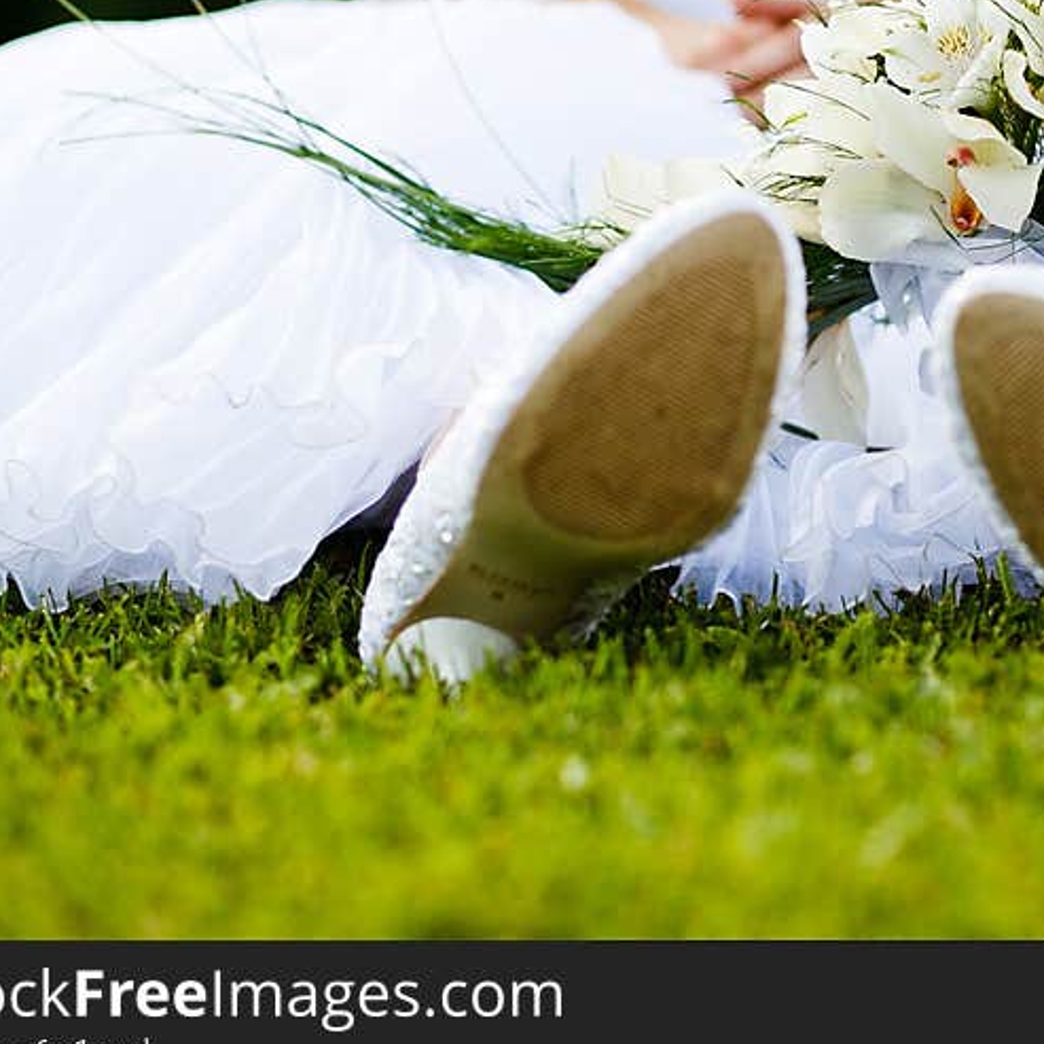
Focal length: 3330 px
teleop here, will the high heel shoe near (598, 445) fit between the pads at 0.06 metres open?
no
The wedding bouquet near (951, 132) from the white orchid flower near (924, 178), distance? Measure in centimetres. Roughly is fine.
2
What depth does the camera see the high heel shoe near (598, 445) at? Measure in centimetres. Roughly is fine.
121
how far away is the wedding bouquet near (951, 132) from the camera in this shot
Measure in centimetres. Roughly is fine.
130
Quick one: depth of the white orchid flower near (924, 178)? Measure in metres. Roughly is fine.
1.31
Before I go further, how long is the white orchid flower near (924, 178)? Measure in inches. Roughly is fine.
3
